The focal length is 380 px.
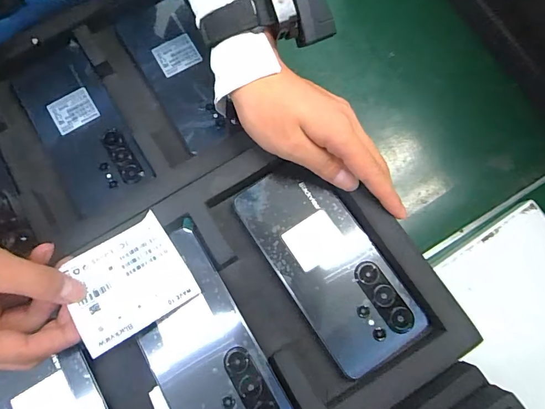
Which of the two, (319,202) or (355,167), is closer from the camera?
(355,167)

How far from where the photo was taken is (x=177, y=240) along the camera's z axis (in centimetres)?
30.9

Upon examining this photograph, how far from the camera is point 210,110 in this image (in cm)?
37.2

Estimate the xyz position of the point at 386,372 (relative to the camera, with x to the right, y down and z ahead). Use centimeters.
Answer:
(8.4, 12.4, 27.9)

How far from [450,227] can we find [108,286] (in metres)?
0.351

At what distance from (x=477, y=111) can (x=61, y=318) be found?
19.04 inches

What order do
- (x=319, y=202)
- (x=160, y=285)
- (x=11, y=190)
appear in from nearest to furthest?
1. (x=160, y=285)
2. (x=319, y=202)
3. (x=11, y=190)

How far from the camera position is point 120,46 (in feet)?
1.288

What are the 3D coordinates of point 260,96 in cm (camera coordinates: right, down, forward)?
(-0.9, -8.1, 28.6)

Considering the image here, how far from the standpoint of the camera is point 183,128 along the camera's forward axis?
36.8 centimetres

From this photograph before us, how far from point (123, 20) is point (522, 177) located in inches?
17.89

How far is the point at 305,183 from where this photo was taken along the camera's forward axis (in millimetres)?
321

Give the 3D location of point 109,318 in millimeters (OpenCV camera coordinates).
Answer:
(-114, 80, 266)

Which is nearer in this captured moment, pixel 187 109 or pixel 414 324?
pixel 414 324

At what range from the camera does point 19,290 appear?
0.242 m

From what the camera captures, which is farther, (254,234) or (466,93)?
(466,93)

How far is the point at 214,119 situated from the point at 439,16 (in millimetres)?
332

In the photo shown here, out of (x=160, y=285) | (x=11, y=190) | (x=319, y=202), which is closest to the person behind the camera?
(x=160, y=285)

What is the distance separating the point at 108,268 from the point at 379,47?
39.5cm

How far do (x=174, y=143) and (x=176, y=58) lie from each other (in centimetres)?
9.2

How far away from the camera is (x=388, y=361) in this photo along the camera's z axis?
28.1 cm

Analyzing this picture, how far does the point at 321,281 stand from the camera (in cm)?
29.9

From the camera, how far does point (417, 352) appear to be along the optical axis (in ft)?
0.911
